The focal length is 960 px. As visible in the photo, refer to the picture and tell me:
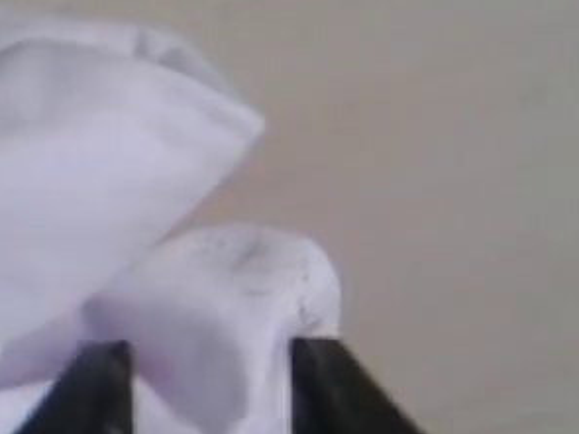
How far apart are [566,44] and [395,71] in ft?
0.134

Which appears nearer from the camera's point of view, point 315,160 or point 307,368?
point 307,368

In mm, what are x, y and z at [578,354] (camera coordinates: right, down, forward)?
(70, 33, 250)

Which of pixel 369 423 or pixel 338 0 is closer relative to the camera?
pixel 369 423

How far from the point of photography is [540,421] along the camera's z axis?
252 mm

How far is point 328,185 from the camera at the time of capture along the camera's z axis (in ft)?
0.791

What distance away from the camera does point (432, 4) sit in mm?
236

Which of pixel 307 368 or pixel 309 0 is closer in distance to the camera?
pixel 307 368

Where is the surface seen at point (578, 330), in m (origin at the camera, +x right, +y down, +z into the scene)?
(0.070, 0.027, 0.249)

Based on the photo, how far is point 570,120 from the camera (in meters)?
0.241

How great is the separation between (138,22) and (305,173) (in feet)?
0.183

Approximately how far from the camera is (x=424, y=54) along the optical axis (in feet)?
0.779

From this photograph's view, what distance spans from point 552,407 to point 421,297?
0.138ft

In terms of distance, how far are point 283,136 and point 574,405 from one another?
0.098 meters

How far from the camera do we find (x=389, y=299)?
0.806ft

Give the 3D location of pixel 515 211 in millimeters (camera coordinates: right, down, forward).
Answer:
(55, -2, 244)

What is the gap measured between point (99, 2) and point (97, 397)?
15.3 cm

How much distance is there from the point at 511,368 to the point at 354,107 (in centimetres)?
7.6

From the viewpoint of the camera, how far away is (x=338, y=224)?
243mm

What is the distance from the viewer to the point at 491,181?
243 mm

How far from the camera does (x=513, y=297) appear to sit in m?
0.247
